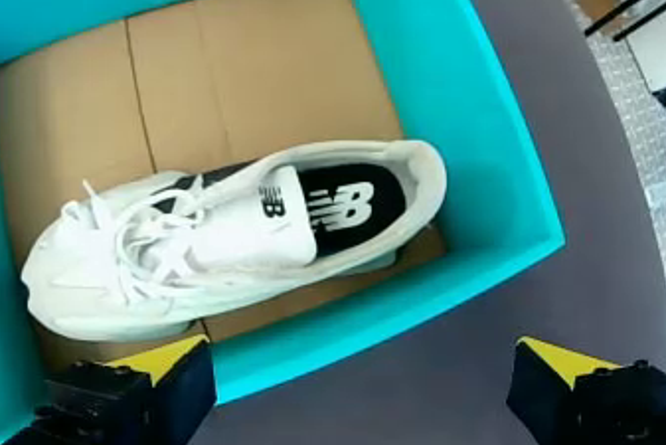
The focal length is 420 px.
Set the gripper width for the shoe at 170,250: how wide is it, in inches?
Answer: 3.0 inches
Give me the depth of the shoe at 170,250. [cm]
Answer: 20.7 centimeters
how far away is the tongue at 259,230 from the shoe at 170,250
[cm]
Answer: 5.2 centimeters
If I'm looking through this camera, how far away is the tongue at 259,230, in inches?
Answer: 8.3 inches
